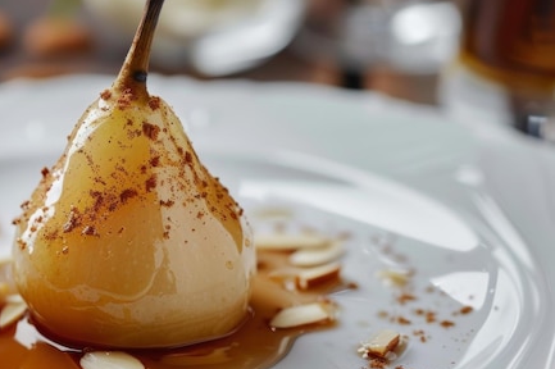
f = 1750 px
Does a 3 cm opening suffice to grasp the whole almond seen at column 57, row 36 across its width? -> Yes.
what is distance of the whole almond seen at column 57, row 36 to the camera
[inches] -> Roughly 24.3 in.
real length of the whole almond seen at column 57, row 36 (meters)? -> Roughly 0.024 m.
